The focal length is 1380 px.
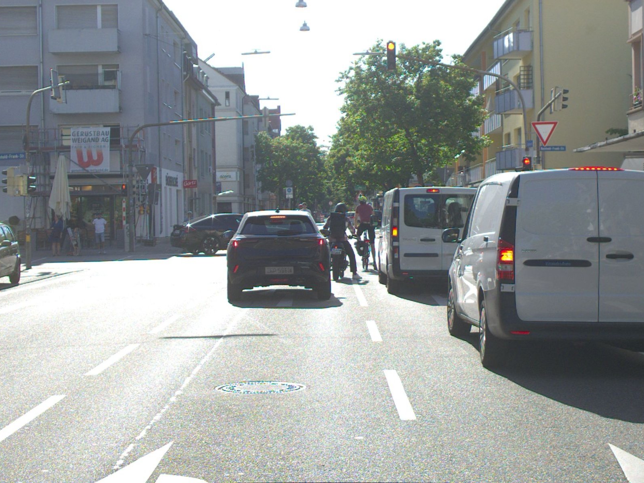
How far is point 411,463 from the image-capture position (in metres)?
8.30

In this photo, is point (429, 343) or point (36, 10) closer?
point (429, 343)

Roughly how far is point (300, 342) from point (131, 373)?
126 inches

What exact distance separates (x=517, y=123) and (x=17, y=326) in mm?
60154

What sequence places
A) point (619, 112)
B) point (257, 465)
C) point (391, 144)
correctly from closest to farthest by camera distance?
point (257, 465) < point (619, 112) < point (391, 144)

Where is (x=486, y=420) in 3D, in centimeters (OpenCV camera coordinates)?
(118, 127, 990)

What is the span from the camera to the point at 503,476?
786 centimetres

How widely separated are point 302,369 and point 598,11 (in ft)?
180

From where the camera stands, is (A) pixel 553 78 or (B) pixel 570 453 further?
(A) pixel 553 78

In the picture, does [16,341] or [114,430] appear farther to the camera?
[16,341]

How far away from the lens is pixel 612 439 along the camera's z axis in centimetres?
920

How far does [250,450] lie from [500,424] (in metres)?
2.08

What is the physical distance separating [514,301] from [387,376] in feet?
4.40

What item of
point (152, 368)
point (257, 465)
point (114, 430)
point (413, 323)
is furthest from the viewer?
point (413, 323)

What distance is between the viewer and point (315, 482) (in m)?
7.60

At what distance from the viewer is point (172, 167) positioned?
231 ft

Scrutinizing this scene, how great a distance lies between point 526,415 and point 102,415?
3.14 metres

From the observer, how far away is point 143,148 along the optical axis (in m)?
65.2

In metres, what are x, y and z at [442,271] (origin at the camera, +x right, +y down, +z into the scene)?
(2.16, 0.52, 24.61)

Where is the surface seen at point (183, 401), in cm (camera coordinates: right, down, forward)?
(-107, 124, 1074)

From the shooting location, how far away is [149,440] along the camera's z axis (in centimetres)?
907

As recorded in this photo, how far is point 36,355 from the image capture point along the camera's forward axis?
15.0 meters

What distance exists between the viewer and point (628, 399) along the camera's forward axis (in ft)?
36.3
